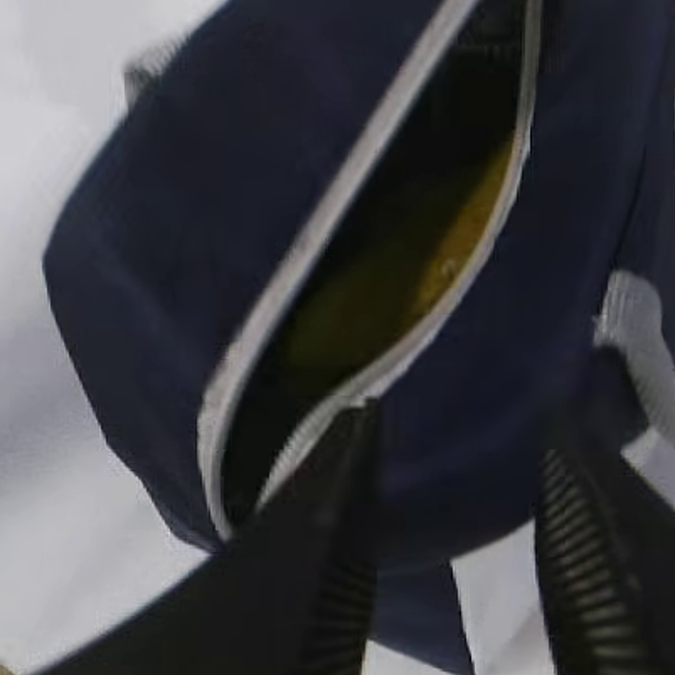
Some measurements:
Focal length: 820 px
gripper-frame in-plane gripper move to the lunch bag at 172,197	left 6.6 cm; up 0.9 cm
